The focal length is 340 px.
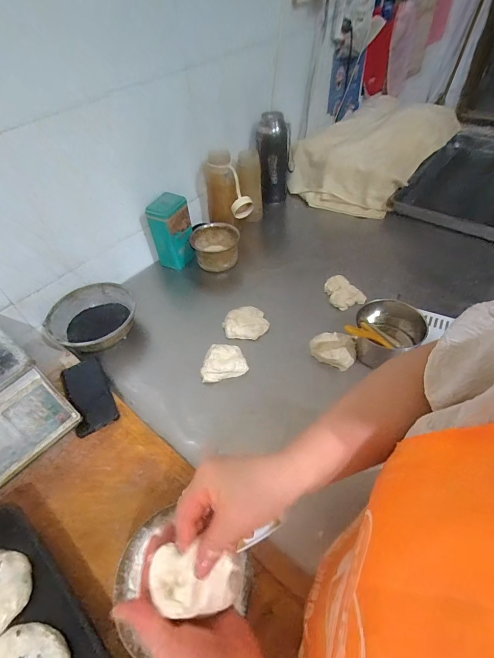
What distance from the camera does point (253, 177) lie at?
3.014 ft

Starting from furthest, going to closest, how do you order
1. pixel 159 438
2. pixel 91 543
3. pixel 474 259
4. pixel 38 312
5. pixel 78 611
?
pixel 474 259
pixel 38 312
pixel 159 438
pixel 91 543
pixel 78 611

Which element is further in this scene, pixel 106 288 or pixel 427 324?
pixel 106 288

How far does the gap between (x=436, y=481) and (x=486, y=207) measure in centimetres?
121.4

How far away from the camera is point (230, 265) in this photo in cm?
89.2

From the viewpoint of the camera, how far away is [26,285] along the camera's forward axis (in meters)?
0.722

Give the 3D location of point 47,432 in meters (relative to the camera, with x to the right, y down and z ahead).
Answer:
(-0.329, 0.171, 0.567)

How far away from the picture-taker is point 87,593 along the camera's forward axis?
1.447ft

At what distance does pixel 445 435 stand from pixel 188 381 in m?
0.534

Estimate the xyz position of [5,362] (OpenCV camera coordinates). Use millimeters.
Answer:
(-403, 56, 574)

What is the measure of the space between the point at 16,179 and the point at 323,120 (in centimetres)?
81.6

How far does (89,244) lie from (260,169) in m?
0.476

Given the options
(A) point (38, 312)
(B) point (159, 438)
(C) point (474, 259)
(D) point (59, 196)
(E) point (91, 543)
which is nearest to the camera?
(E) point (91, 543)

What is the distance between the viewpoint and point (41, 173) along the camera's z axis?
25.78 inches

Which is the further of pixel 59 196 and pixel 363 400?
pixel 59 196

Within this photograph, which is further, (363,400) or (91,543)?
(91,543)

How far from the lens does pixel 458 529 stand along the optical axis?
19.4cm

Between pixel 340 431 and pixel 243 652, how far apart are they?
0.198 m

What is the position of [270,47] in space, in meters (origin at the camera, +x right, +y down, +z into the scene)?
(0.054, -0.650, 0.793)

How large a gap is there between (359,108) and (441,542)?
1.120m

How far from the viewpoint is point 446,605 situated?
175mm

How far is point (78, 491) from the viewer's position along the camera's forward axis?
0.537 meters

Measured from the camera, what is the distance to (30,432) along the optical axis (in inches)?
21.90
